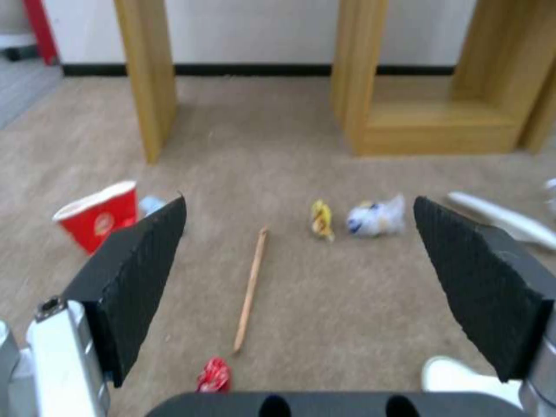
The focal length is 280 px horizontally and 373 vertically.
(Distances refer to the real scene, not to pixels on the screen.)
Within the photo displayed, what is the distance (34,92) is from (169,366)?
1287mm

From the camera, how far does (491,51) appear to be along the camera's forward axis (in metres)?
1.038

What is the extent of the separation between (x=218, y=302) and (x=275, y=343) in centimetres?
13.7

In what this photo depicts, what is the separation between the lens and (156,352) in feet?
1.633

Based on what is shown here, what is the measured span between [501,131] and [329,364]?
0.913m

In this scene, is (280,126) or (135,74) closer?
(135,74)

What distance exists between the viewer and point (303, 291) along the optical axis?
0.592m

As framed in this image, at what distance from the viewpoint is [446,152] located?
37.86 inches

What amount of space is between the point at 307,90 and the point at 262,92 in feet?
0.712

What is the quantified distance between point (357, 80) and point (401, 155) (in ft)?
0.803

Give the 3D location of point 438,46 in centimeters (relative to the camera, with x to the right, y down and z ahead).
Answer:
(84.1, -63.9, 143.8)

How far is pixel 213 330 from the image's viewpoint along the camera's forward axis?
0.528 m

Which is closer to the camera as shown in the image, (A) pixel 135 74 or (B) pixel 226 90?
(A) pixel 135 74

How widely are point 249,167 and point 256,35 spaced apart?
70.2 cm

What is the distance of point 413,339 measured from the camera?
0.527m

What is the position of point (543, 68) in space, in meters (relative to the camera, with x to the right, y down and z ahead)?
(0.832, -0.329, 0.860)

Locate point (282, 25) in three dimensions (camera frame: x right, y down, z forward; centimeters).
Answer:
(1.9, -66.4, 133.5)

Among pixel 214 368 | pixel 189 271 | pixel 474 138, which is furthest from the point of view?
pixel 474 138

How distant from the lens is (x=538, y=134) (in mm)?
959

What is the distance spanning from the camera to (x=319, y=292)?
1.938 feet

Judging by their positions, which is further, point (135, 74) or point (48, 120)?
point (48, 120)

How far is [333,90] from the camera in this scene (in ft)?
3.852

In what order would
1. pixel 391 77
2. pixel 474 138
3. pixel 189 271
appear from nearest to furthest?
pixel 189 271
pixel 474 138
pixel 391 77
